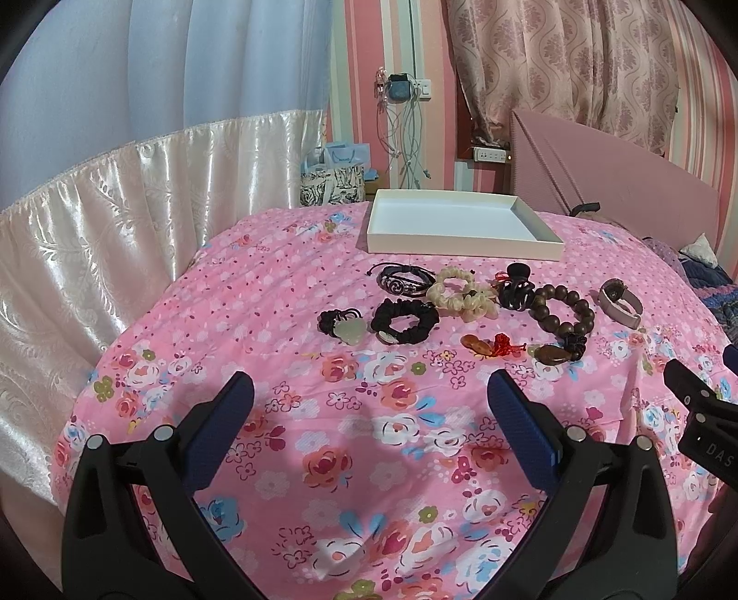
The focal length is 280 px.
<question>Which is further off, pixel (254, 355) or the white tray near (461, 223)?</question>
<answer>The white tray near (461, 223)</answer>
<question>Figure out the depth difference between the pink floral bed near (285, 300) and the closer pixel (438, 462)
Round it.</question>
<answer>~0.17 m</answer>
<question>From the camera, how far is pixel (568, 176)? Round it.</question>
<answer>~0.94 m</answer>
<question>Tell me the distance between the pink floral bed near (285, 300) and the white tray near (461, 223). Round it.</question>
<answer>~0.36 m</answer>
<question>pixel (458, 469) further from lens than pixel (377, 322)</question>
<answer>No</answer>
